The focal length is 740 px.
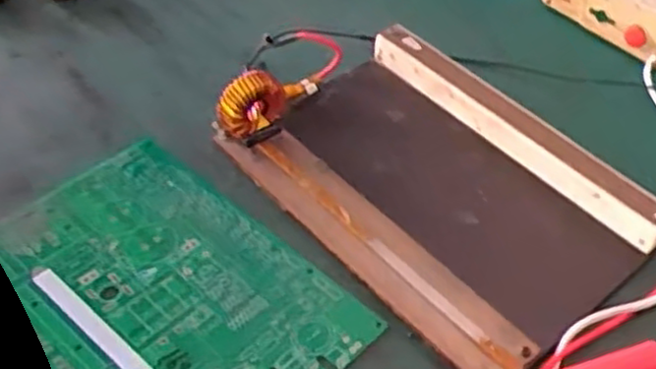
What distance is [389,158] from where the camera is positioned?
0.574 metres

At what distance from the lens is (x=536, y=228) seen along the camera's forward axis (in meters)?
0.512

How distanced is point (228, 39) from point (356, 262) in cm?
26.9

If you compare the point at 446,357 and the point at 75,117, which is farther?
the point at 75,117

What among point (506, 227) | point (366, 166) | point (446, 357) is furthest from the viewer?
point (366, 166)

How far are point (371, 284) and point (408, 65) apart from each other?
0.214 metres

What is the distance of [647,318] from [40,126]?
1.553 ft

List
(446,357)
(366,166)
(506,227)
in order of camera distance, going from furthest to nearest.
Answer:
(366,166)
(506,227)
(446,357)

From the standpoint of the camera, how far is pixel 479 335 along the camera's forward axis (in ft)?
1.506

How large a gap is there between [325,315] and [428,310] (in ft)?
0.222

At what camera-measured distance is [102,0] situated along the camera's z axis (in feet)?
2.343

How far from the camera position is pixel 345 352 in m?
0.465

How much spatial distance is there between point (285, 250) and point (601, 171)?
0.235 meters

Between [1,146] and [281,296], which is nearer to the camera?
[281,296]

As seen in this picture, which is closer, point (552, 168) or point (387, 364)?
point (387, 364)

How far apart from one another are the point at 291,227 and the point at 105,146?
167 millimetres

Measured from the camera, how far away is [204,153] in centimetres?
58.0

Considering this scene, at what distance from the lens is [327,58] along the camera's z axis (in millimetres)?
612

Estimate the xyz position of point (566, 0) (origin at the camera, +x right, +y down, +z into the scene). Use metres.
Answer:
(0.236, -0.182, 0.709)

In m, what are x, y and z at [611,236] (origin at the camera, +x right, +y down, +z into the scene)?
(0.206, 0.038, 0.517)

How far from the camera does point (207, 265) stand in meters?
0.511

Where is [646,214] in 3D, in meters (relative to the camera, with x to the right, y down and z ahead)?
(0.225, 0.021, 0.500)

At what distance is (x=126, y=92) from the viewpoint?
24.82 inches
